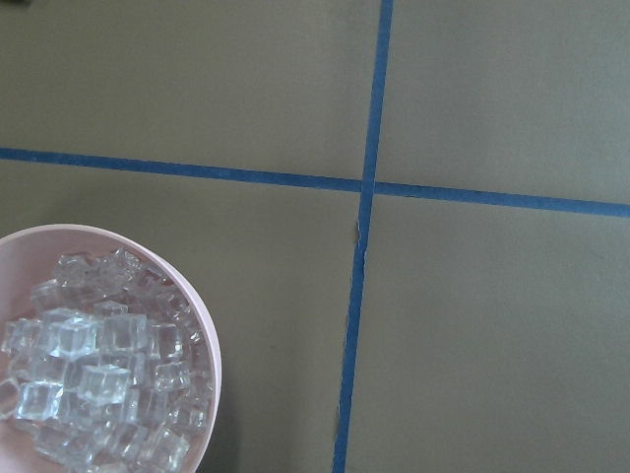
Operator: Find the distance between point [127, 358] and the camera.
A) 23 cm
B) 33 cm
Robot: B) 33 cm
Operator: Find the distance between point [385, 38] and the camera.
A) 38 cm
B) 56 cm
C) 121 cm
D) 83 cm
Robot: A) 38 cm
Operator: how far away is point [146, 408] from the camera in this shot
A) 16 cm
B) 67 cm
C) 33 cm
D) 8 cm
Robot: C) 33 cm
